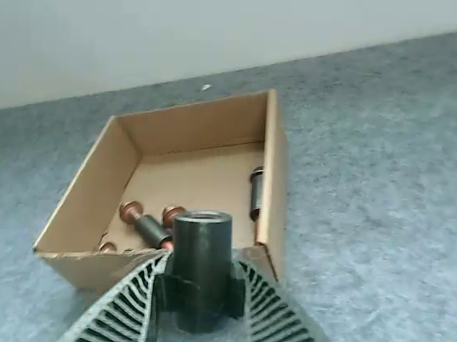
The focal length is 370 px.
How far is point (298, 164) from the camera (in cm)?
30.2
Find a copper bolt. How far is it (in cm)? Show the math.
Location: (130, 211)
Edges: (122, 220), (137, 201)
Size in pixels = √((137 − 122)² + (220 − 201)²) = 24 px
Real size ≈ 1.9 cm
Distance = focal length × real size ÷ size in pixels = 370 × 1.9 ÷ 24 = 29.3 cm
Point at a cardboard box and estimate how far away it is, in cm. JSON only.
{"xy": [190, 156], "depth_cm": 34.7}
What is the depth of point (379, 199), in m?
0.254
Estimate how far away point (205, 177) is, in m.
0.319
